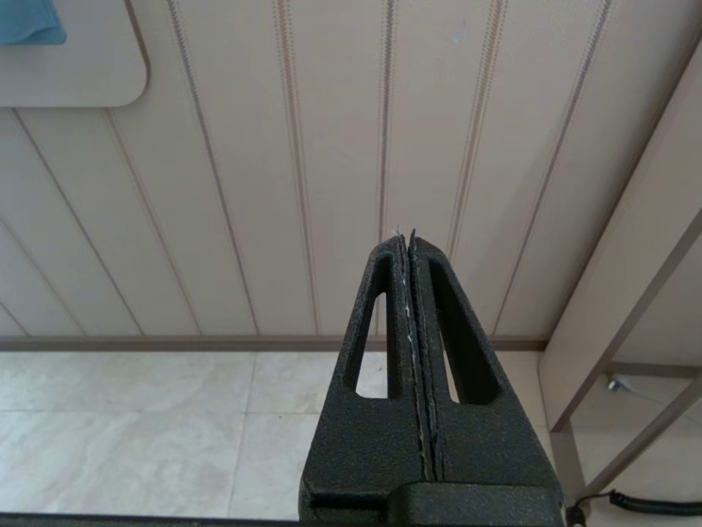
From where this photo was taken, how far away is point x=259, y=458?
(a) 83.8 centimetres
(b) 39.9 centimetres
(a) 83.8 centimetres
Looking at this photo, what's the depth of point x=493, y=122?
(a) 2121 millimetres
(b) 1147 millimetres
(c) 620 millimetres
(c) 620 millimetres
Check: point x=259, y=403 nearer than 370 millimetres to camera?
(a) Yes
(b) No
(b) No
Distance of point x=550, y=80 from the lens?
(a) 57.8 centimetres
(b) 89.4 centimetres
(a) 57.8 centimetres
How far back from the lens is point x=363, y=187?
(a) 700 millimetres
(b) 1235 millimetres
(a) 700 millimetres
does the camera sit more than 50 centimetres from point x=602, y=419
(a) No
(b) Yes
(b) Yes
